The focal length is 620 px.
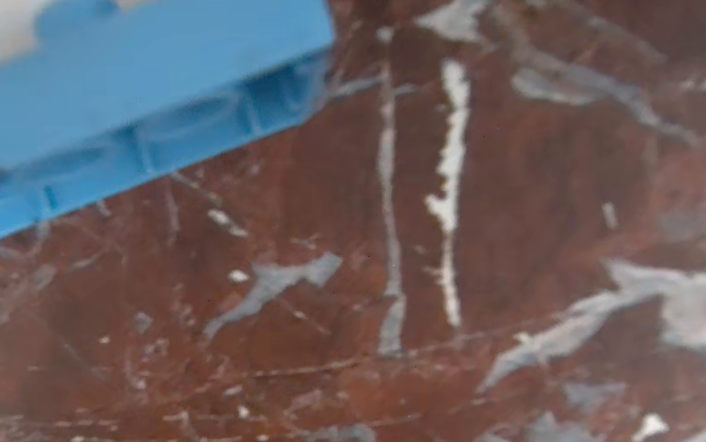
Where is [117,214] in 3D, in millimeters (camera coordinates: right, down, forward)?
(-35, -1, 88)

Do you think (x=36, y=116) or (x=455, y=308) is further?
(x=455, y=308)

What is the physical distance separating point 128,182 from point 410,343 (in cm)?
4.7

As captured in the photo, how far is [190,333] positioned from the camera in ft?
0.292

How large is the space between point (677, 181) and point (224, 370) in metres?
0.070

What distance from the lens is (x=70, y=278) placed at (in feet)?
0.284

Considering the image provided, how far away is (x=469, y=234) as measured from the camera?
0.096 m

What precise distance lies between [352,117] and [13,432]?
0.068 meters

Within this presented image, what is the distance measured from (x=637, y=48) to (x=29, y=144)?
8.4 centimetres

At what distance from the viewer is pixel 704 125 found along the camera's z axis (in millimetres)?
102

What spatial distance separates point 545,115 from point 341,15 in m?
0.032

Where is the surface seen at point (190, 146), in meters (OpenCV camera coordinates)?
(-0.023, -0.009, 0.086)

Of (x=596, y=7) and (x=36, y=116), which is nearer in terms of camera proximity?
(x=36, y=116)

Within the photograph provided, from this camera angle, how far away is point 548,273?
0.098 meters

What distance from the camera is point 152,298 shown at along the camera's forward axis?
8.8cm

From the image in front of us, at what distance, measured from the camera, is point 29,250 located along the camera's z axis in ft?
0.282

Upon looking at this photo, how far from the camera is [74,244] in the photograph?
8.7 centimetres

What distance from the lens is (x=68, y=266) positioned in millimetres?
87

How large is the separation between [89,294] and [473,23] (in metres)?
0.067

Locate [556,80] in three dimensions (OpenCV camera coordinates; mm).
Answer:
(27, -18, 99)
